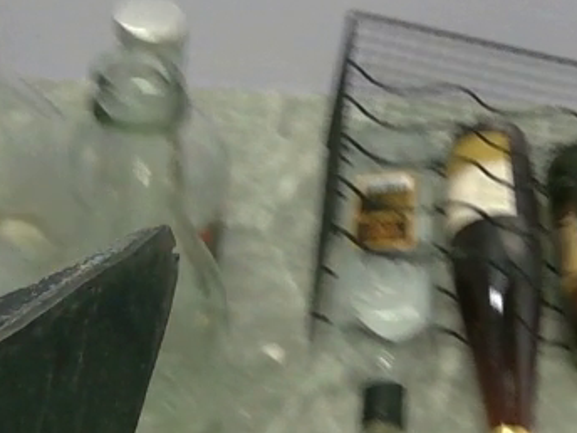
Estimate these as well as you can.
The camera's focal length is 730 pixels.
<question>Is the spot at (124, 401) out past 8 centimeters from the camera?</question>
<answer>Yes.</answer>
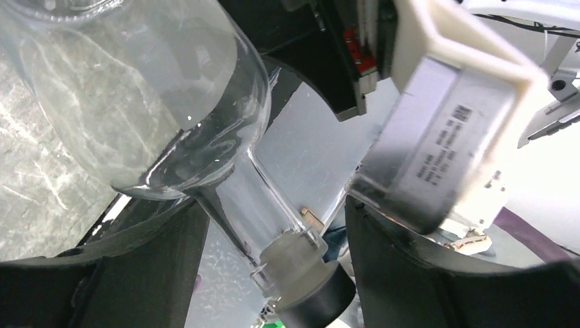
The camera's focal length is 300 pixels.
<question>Is the spot at (422, 249) out past 20 centimeters from the camera?</question>
<answer>No.</answer>
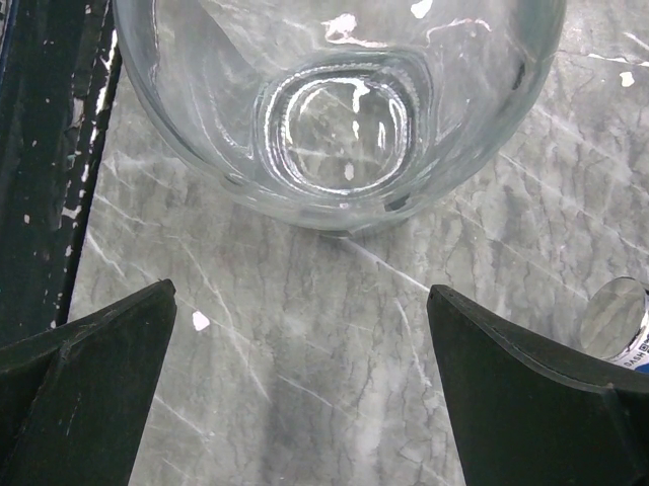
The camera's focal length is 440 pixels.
<question>Is the spot at (11, 247) out past 10 centimeters from the camera?</question>
<answer>Yes.</answer>
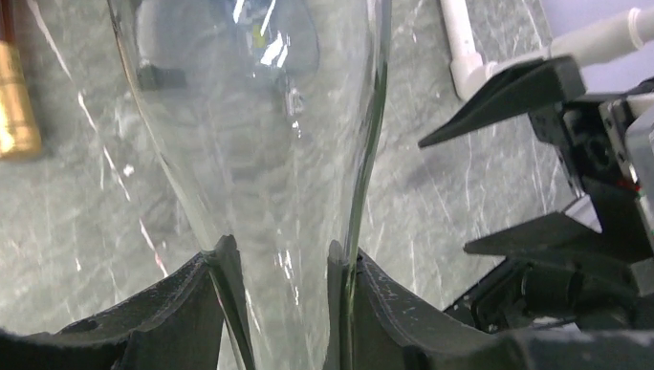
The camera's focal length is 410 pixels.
<question>Is the spot at (504, 248) out past 61 centimeters from the camera?</question>
<answer>No.</answer>
